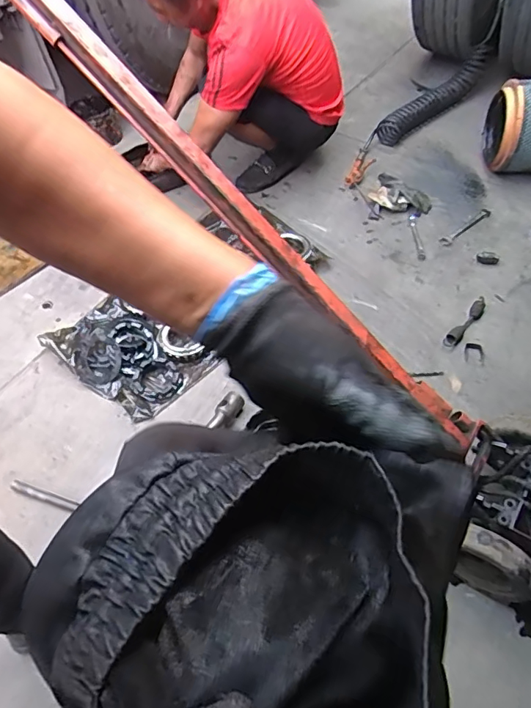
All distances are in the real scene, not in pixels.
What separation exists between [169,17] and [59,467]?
119.3cm

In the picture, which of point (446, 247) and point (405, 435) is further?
point (446, 247)

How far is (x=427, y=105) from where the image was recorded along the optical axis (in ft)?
5.979

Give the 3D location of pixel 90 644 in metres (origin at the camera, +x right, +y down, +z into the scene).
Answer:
(-0.083, 0.139, 0.235)

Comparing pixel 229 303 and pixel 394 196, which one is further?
pixel 394 196

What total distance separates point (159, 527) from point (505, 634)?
2.946 ft

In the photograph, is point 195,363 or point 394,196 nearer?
point 195,363

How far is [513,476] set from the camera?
0.896 m

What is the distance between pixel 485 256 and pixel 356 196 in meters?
0.466

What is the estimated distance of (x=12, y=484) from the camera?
3.615 ft

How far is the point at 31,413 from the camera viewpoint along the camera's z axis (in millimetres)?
1224

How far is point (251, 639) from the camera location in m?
0.229

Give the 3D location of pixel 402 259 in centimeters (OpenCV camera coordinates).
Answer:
(39.8, -27.4, 143.2)

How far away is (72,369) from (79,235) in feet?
3.501

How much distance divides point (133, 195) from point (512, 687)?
0.990 metres

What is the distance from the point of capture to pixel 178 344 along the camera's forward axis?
129.6 centimetres

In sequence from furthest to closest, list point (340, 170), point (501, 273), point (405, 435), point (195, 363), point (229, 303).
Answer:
point (340, 170), point (501, 273), point (195, 363), point (229, 303), point (405, 435)

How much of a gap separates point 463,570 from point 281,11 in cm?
144.4

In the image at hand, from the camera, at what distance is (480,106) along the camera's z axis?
1.784 m

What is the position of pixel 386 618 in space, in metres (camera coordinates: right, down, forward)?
(0.062, 0.134, 0.250)

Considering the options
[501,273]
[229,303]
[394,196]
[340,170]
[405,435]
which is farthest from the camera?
[340,170]

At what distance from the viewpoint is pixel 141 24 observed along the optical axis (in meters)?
1.677

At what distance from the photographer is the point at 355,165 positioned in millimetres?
1784
